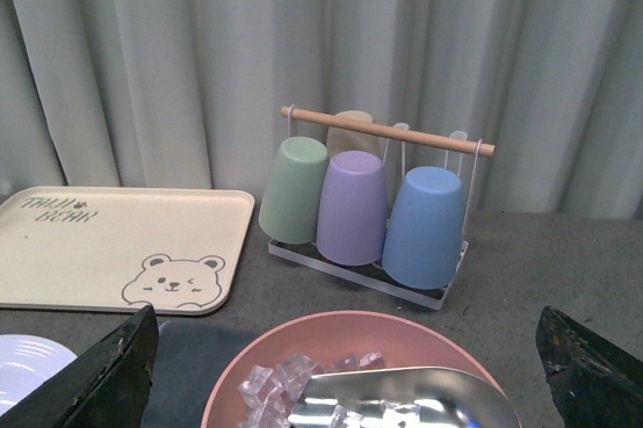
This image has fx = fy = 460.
(1) What left-right shift would put the TCP in line with the metal scoop?
A) 93 millimeters to the right B) 93 millimeters to the left
Solution: A)
(2) How much farther forward along the tool axis is the metal scoop than the fingertips?
A) 191 millimeters B) 303 millimeters C) 75 millimeters D) 120 millimeters
Solution: D)
